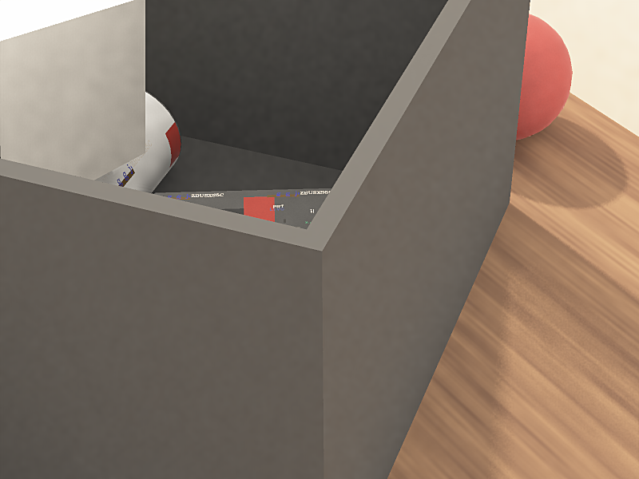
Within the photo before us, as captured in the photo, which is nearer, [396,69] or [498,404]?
[498,404]

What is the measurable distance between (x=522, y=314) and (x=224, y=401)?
0.707 feet

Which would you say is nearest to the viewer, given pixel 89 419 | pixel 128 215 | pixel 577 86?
pixel 128 215

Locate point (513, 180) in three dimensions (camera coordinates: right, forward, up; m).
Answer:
(0.098, 0.682, 0.030)

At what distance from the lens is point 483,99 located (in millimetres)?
546

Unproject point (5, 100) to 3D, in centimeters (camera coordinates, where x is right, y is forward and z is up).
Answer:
(-11.4, 49.0, 5.0)

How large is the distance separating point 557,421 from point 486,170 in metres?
0.113

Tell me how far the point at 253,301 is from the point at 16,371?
10.8 cm

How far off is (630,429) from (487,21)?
0.175 metres

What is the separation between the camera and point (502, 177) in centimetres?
63.3

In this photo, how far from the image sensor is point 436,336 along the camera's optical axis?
0.563 meters

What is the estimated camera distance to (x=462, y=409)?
1.835ft

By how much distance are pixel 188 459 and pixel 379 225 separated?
0.339ft

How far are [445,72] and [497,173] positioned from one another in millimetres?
154

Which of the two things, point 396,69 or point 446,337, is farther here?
point 396,69

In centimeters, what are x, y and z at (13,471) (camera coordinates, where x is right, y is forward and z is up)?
(-11.3, 49.5, -8.5)

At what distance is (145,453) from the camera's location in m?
0.459

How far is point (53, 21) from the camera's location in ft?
1.701

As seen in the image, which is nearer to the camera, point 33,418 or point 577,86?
point 33,418

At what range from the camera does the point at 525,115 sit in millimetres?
675

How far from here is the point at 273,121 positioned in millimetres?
682

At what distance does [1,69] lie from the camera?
48.4 centimetres

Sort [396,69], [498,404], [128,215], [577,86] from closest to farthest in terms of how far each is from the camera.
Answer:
[128,215], [498,404], [396,69], [577,86]
